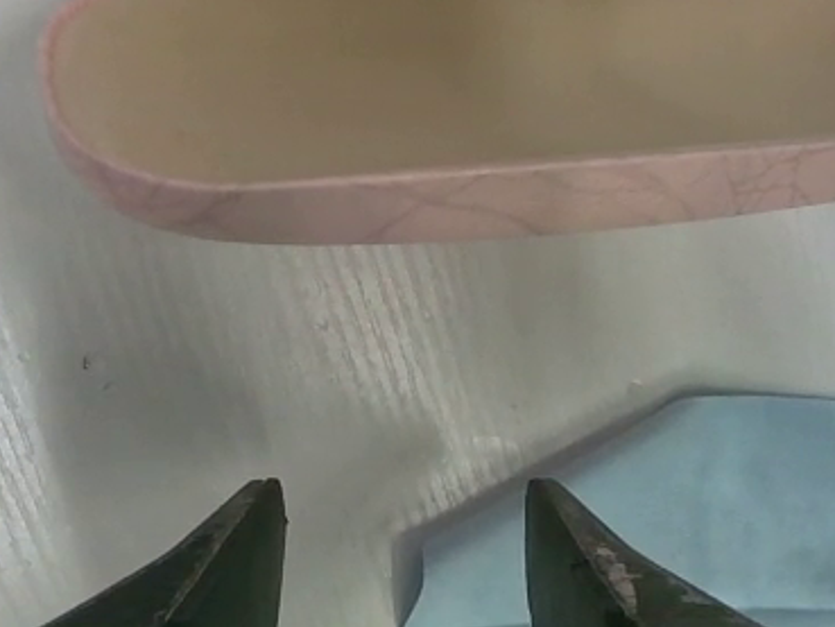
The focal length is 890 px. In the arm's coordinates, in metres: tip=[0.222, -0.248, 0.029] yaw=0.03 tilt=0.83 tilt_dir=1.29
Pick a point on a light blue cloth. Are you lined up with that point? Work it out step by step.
Light blue cloth: at (750, 494)
Going straight down, the gripper lands at: (371, 479)
Error right in the picture ≈ 0.087 m
Error up in the picture ≈ -0.011 m
Picture right, in the arm's axes = (cos(yaw), sin(yaw)) = (cos(0.03), sin(0.03)) = (1.000, 0.030)
Picture up, in the arm's axes = (-sin(yaw), cos(yaw)) = (-0.030, 1.000)
Move = error right × picture right + error up × picture up = 0.087 × (1.000, 0.030) + (-0.011) × (-0.030, 1.000) = (0.087, -0.008) m
New position = tip + move = (0.222, -0.248) + (0.087, -0.008) = (0.309, -0.256) m
Length of the move = √(0.087² + (-0.008)²) = 0.087 m
Lined up (within 0.02 m)? 0.087 ≥ 0.02, so no
